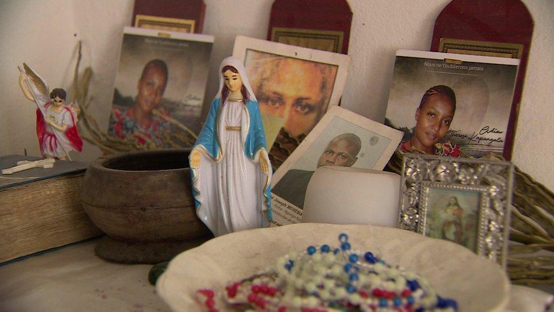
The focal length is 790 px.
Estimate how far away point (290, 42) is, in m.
0.726
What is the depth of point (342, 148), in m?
0.683
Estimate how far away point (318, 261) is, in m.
0.513
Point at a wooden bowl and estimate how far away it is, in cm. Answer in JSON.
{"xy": [143, 206], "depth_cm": 59.0}
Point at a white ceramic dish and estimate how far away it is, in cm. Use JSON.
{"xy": [377, 240], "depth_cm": 55.3}
